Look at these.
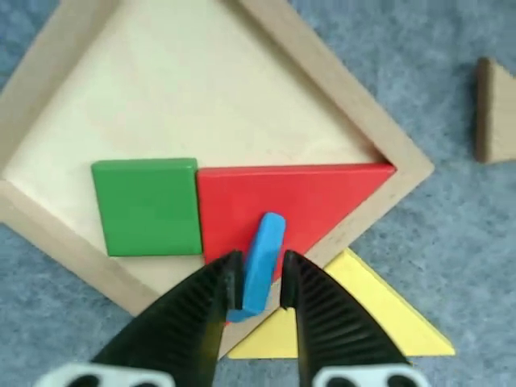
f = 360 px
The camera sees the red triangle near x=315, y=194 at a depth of 0.127 metres.
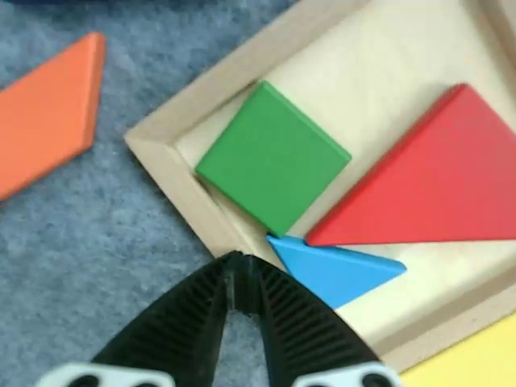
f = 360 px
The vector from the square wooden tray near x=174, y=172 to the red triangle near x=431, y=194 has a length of 0.081 metres.
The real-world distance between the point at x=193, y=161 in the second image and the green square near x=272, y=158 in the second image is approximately 0.027 metres.
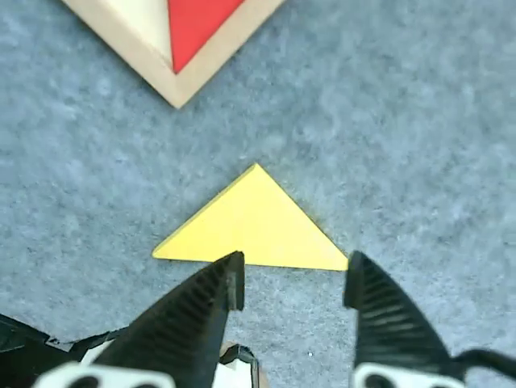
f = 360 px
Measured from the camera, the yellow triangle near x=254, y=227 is 0.172 metres away.
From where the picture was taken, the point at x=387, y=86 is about 0.150 metres away.
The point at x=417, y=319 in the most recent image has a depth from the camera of 0.094 metres.
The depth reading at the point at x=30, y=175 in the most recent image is 0.166 metres.
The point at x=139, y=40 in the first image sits 0.118 metres from the camera.
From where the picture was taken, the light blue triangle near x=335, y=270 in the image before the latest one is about 0.122 metres away.
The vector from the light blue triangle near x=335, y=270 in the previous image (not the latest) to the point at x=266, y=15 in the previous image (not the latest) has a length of 0.083 metres.
